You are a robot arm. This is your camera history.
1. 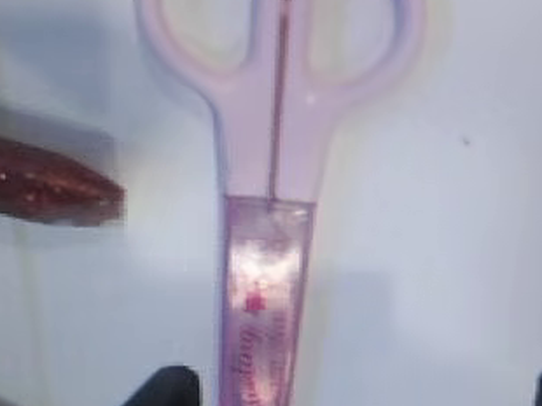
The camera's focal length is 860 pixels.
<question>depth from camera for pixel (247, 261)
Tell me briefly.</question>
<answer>Looks like 175 millimetres.</answer>
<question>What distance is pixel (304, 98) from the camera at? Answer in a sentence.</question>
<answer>I'd say 165 millimetres.</answer>
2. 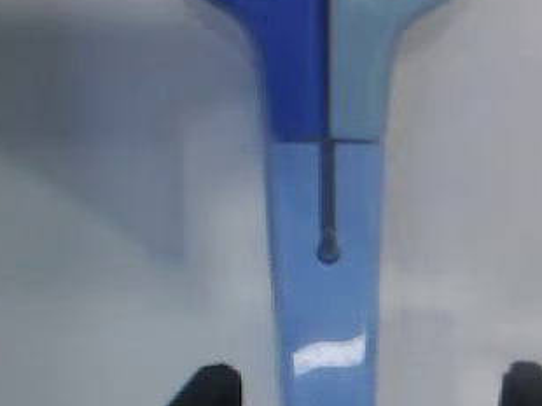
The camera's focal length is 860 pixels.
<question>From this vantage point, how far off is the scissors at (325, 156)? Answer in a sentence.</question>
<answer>I'd say 140 millimetres.</answer>
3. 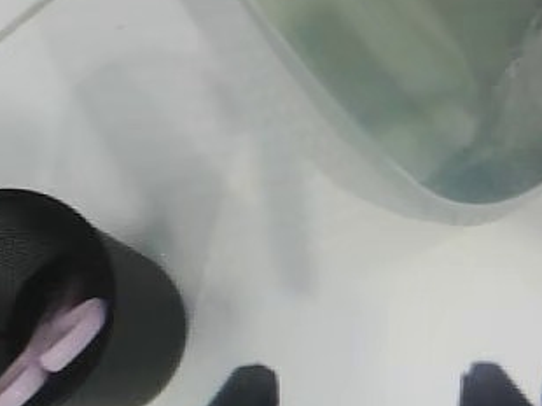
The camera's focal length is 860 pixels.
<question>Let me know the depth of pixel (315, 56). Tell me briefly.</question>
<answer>Roughly 417 millimetres from the viewpoint.</answer>
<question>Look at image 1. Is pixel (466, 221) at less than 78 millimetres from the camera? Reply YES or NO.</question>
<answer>NO</answer>
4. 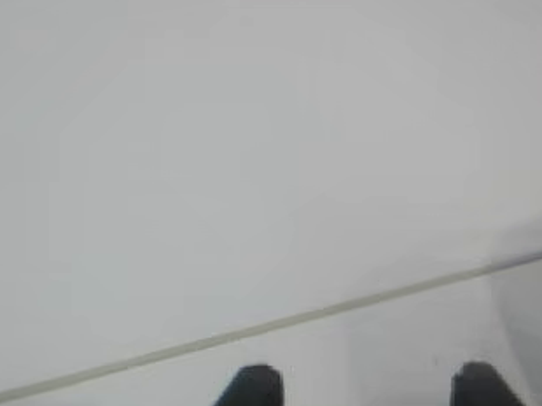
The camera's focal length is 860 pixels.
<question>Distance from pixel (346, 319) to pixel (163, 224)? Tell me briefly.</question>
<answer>~94 millimetres</answer>
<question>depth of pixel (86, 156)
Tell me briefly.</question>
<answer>416 millimetres or so.</answer>
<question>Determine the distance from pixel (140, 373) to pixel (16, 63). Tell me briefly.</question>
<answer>Roughly 205 millimetres in a straight line.</answer>
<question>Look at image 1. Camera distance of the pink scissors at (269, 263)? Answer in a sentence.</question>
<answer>The depth is 174 millimetres.</answer>
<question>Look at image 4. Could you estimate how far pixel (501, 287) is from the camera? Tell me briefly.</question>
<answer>368 millimetres or so.</answer>
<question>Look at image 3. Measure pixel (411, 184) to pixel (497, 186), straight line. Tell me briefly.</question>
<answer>Close to 78 millimetres.</answer>
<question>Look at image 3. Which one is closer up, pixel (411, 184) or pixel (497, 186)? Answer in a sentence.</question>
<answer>It's pixel (411, 184).</answer>
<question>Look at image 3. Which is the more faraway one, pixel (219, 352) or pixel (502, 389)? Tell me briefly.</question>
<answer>Pixel (219, 352).</answer>
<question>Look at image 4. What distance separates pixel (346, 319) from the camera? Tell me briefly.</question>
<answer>Approximately 355 millimetres.</answer>
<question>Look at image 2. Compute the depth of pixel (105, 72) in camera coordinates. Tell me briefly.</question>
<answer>148 millimetres from the camera.</answer>
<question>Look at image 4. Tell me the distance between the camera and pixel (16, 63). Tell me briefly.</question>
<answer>463 millimetres, roughly.</answer>
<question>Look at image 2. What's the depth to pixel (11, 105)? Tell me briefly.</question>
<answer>Estimated at 152 millimetres.</answer>
